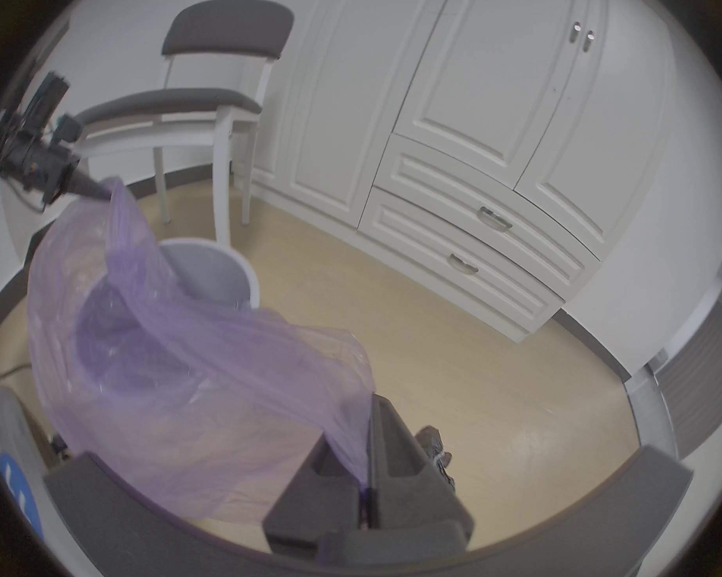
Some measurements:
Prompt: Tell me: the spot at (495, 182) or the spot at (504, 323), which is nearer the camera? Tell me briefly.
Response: The spot at (495, 182), by the look of it.

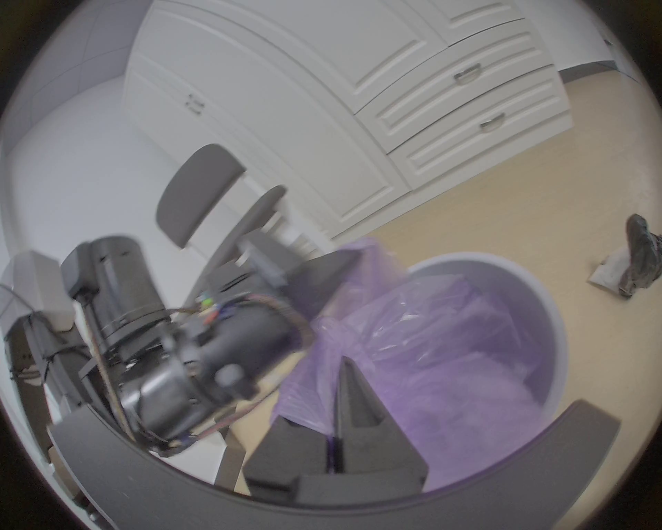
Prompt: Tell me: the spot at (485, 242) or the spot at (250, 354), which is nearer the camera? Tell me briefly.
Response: The spot at (250, 354), by the look of it.

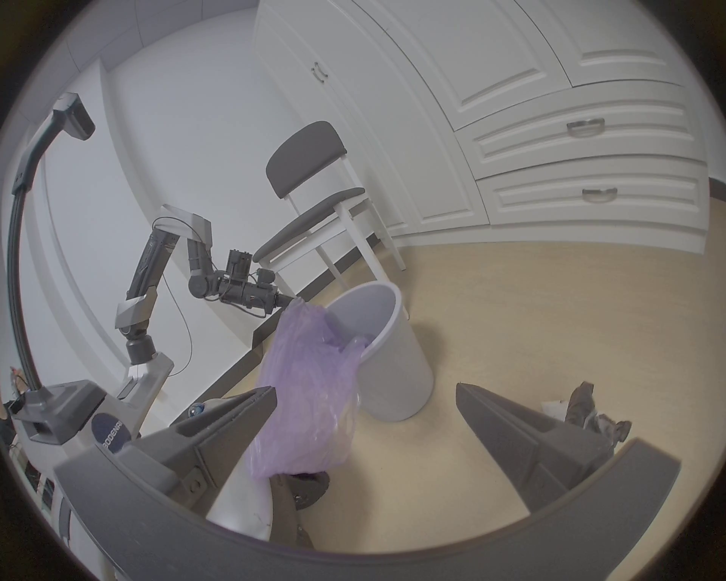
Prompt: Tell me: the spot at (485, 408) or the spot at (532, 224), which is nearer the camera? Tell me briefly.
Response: The spot at (485, 408), by the look of it.

